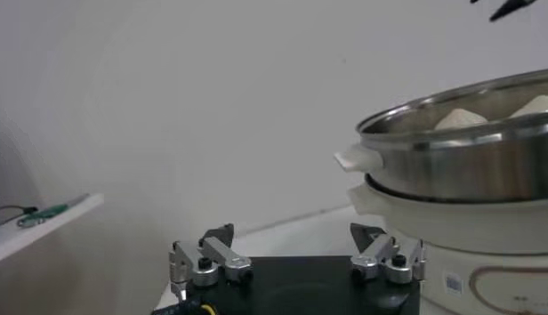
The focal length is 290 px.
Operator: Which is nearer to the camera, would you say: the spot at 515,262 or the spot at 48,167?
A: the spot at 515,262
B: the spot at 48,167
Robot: A
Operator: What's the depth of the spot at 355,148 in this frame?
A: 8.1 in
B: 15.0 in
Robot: B
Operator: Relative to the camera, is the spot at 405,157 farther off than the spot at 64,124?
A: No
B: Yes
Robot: A
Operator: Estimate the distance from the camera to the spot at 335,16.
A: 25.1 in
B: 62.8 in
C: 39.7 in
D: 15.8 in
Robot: A
